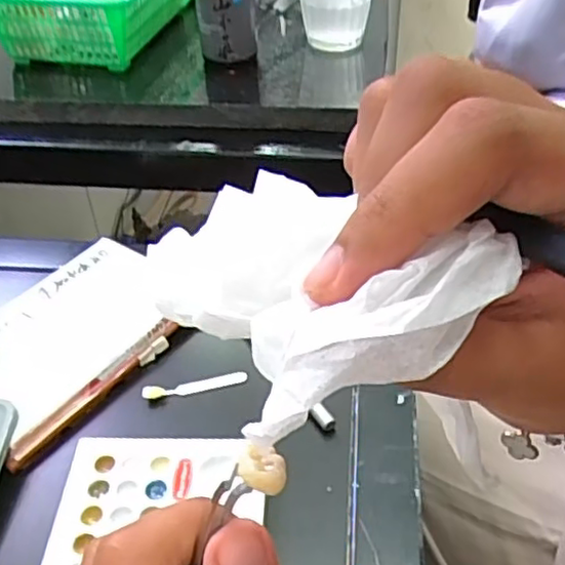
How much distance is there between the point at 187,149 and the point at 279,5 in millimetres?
271

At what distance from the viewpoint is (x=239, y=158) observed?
1.521 feet

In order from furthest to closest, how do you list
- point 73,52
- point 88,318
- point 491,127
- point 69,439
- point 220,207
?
1. point 73,52
2. point 88,318
3. point 69,439
4. point 220,207
5. point 491,127

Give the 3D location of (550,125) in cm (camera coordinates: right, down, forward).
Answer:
(4.8, -2.8, 12.1)

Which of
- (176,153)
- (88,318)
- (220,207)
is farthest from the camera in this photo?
(176,153)

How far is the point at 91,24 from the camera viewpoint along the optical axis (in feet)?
1.65

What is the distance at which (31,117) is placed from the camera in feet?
1.62

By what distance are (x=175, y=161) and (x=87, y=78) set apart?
4.79 inches

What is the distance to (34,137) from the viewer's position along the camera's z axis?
1.613ft

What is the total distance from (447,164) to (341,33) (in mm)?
458

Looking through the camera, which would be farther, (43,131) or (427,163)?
(43,131)

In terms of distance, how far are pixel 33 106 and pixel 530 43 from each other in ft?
1.43

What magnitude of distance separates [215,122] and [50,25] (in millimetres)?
145

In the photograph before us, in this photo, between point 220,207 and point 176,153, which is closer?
point 220,207

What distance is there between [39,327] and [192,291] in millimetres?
241

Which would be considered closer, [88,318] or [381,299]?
[381,299]

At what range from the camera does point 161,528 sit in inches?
5.87

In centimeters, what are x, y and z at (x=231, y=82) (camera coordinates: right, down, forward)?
(-3.7, -14.7, 50.6)

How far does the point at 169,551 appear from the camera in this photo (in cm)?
14.7

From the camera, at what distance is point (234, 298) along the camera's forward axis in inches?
7.23

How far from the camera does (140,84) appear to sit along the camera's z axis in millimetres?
540

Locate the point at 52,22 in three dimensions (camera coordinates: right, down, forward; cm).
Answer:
(-16.6, -18.8, 50.2)

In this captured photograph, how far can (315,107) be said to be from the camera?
476 millimetres
